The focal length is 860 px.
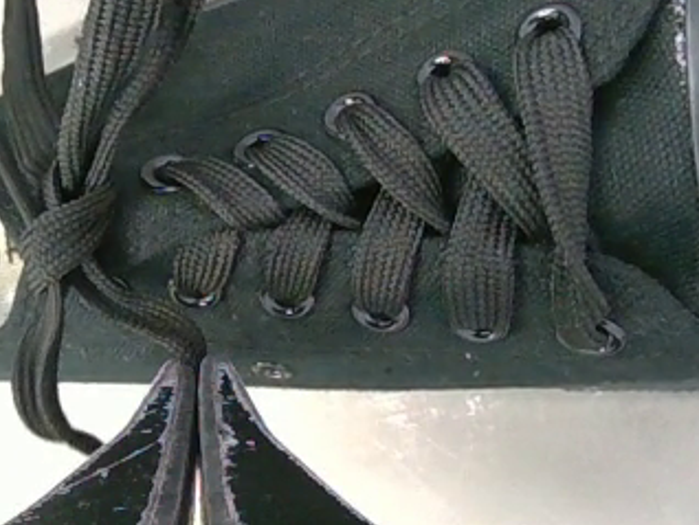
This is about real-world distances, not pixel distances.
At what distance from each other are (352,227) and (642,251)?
43 millimetres

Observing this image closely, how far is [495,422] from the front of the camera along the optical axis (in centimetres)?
20.0

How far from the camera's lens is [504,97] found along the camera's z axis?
0.13 m

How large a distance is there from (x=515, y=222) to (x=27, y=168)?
8.1 cm

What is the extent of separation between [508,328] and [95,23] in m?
0.08

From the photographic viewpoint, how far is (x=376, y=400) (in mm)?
210

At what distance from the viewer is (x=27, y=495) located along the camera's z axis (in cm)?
26.6

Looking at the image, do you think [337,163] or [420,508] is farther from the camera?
[420,508]

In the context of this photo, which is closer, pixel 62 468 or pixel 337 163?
pixel 337 163

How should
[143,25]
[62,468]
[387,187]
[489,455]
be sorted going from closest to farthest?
[143,25], [387,187], [489,455], [62,468]

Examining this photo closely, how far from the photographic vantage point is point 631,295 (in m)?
0.13

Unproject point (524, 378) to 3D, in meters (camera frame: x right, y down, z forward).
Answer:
(0.030, 0.020, 0.155)

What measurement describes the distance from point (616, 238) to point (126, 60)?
77 mm

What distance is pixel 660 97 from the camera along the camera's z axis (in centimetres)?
13.0

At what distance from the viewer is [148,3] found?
0.11m

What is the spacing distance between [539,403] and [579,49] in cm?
9.0

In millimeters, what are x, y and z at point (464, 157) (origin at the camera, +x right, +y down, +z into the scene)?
(17, -16, 134)

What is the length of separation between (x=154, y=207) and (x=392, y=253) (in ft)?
0.13

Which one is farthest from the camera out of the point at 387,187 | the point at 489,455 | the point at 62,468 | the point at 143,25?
the point at 62,468

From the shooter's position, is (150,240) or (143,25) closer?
(143,25)

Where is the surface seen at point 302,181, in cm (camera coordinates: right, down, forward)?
(-0.8, -1.3, 14.0)

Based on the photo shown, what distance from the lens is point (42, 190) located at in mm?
138

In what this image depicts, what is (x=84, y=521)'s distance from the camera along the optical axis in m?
0.08
